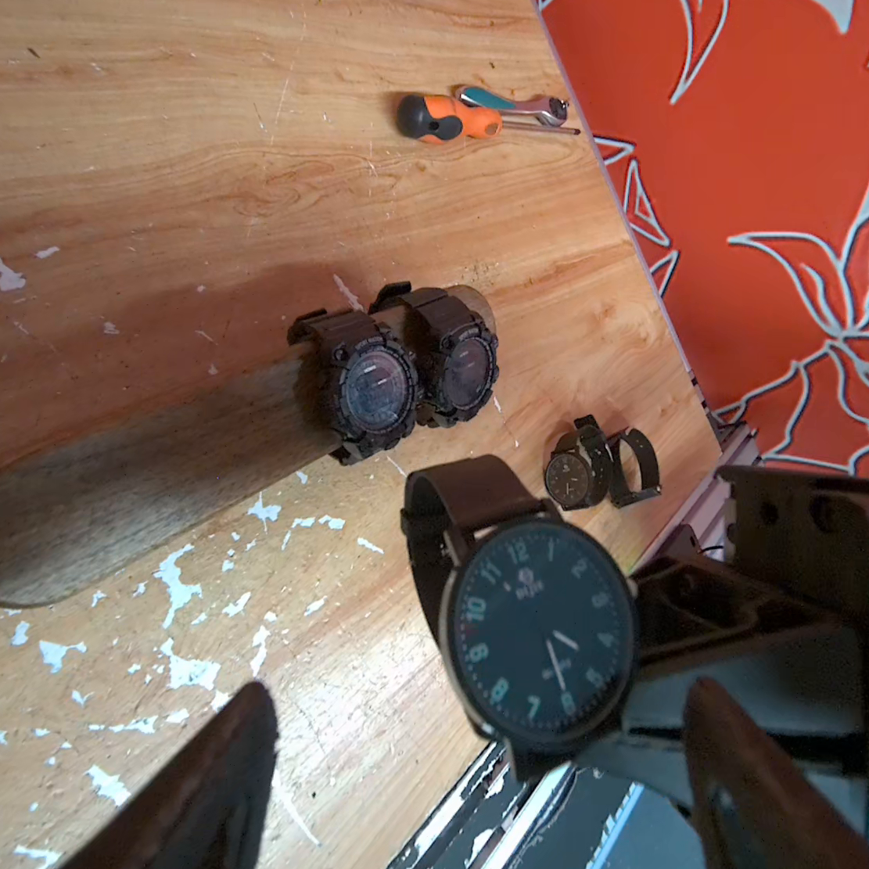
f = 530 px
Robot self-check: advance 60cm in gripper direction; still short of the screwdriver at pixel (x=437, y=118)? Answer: No
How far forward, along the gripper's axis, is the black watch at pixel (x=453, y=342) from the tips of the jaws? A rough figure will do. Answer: Something like 0.19m.
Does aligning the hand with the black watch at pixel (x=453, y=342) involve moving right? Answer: No
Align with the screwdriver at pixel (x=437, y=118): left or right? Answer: I'm going with left.
